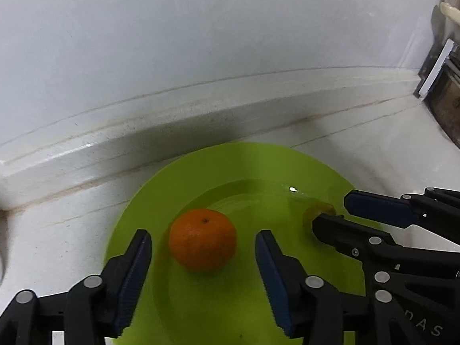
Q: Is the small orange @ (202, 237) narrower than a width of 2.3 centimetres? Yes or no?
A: no
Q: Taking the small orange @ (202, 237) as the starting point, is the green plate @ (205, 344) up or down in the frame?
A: down
